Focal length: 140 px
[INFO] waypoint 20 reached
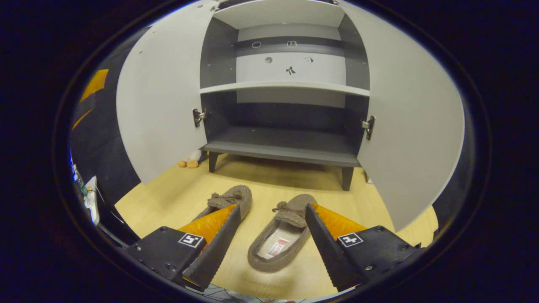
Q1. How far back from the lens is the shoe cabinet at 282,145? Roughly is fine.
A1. 39cm

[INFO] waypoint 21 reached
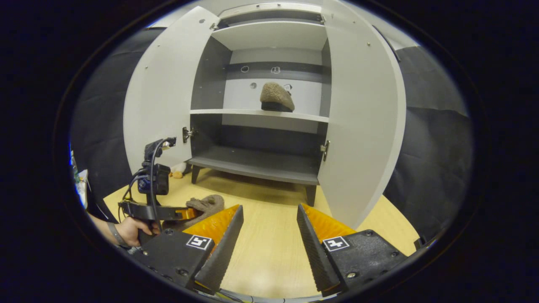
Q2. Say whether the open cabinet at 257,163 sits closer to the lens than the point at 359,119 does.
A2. No

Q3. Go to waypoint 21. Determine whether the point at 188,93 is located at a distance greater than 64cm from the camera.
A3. No

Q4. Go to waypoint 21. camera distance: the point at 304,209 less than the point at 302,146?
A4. Yes

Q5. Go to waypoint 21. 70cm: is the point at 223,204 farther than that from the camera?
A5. No

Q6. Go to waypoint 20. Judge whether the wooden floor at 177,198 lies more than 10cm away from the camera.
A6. Yes

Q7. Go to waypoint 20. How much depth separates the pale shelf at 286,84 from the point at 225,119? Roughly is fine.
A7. 25cm

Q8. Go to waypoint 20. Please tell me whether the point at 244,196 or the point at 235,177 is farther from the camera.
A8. The point at 235,177

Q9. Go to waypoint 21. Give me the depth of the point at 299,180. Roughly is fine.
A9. 36cm

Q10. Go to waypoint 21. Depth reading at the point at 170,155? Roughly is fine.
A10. 35cm

